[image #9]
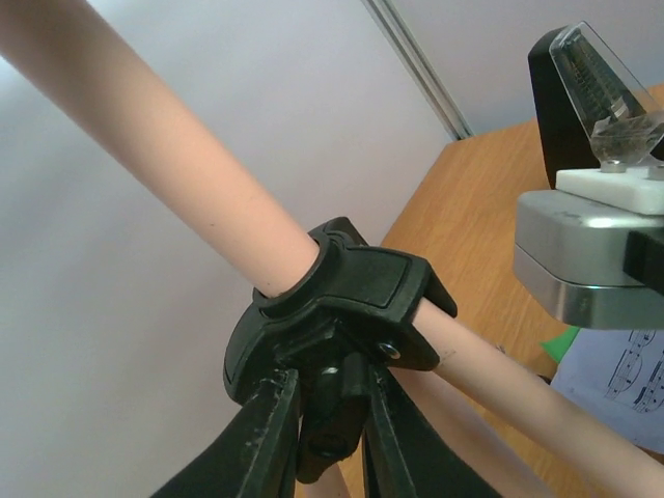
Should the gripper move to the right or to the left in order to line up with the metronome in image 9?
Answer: Right.
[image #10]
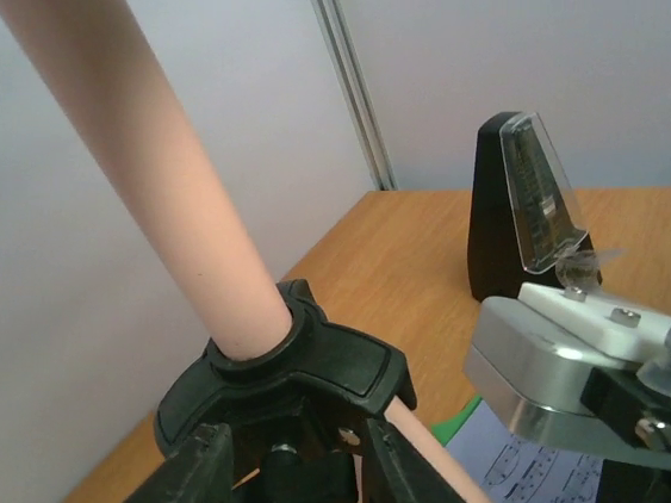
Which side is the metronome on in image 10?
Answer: Right.
